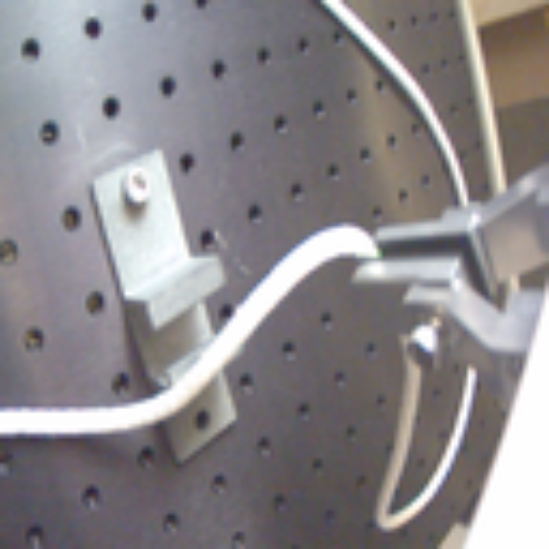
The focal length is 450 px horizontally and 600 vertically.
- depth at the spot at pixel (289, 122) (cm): 20.0
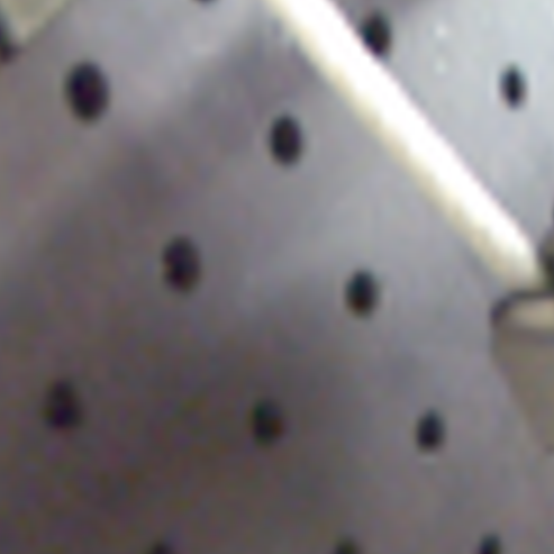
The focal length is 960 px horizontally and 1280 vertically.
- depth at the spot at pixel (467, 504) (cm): 17.4
